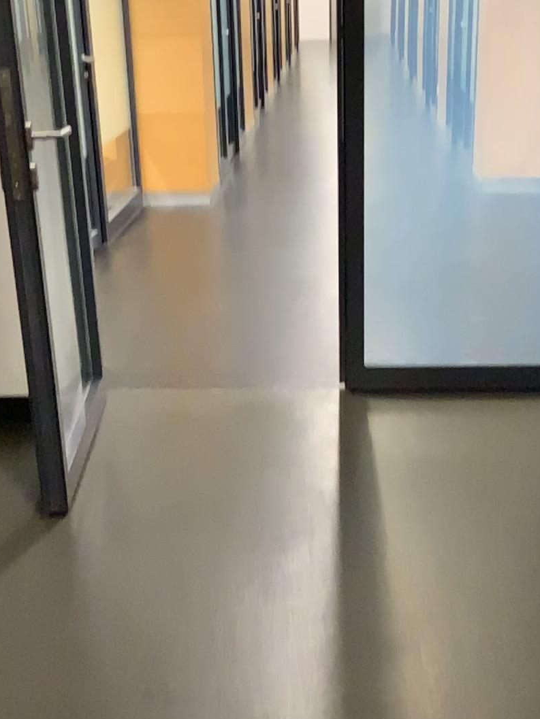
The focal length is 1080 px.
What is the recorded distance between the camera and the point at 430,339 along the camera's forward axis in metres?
3.85

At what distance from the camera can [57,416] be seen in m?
3.37

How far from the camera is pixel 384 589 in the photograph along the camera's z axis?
105 inches

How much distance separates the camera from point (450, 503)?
3092 millimetres

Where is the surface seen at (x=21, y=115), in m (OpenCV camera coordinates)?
(-0.61, -0.60, 2.69)

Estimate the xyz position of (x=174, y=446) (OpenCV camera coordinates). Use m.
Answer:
(-0.31, 0.29, 3.53)

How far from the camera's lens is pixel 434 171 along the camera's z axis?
11.7 feet

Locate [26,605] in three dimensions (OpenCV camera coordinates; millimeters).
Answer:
(-591, 597, 2645)

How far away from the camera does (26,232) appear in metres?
2.73

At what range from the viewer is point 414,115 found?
11.6 feet

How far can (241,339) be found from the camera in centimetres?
454

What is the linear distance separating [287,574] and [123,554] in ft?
1.47

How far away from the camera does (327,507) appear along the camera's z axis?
3096mm
